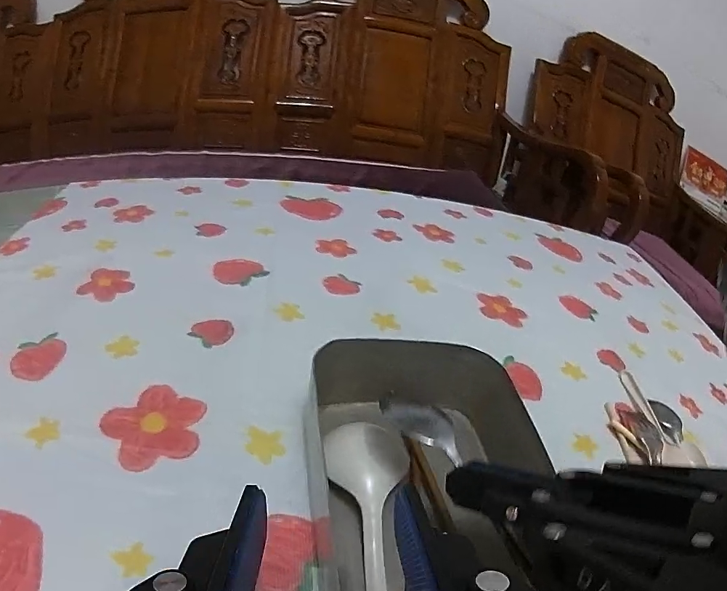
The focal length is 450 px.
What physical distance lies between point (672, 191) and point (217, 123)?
1621mm

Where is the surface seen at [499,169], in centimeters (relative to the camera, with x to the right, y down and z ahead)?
(40.2, -38.8, 125.9)

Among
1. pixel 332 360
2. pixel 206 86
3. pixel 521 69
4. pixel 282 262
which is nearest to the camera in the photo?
pixel 332 360

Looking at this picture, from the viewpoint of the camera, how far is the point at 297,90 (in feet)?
3.884

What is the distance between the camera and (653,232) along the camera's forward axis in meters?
1.456

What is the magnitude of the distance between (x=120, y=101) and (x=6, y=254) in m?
0.929

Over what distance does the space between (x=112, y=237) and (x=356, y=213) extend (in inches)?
12.01

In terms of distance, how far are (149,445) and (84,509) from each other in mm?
58

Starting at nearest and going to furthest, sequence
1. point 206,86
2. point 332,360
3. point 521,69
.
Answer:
point 332,360
point 206,86
point 521,69

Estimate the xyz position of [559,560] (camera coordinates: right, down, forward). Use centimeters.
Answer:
(5.7, 7.0, 10.0)

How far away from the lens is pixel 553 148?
0.966 metres

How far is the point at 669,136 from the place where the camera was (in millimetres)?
1356

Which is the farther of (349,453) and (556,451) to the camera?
(556,451)

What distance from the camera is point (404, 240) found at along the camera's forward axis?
21.08 inches

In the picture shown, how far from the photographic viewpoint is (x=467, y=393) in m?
0.292

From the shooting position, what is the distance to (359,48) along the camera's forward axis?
3.843 ft

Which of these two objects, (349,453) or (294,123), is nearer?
(349,453)

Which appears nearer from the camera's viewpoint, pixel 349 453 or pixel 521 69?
pixel 349 453

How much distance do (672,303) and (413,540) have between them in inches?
28.36

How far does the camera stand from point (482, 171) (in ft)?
4.356

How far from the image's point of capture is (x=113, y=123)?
1.108 meters

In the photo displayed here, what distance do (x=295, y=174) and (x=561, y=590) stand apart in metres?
1.051

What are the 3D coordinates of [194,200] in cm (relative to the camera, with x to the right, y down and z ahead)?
(-21.8, -13.3, 55.3)
